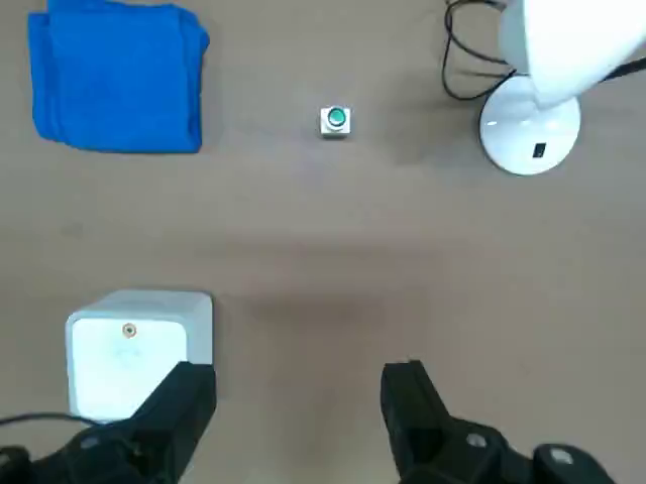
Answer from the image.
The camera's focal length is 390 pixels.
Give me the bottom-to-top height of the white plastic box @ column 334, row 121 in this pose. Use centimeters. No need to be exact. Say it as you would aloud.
Eight centimetres.
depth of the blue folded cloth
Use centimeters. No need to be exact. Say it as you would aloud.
Forty-nine centimetres.
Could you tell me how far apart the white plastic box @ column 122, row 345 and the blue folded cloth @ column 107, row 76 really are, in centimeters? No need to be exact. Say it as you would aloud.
Thirty-three centimetres.
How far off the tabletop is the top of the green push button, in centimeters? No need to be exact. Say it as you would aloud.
Seven centimetres.
